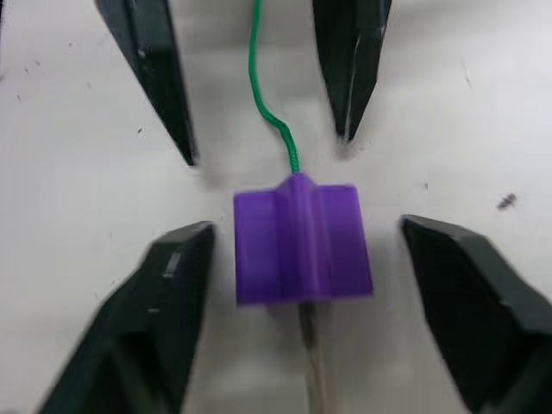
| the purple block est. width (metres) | 0.035 |
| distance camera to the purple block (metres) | 0.084 |
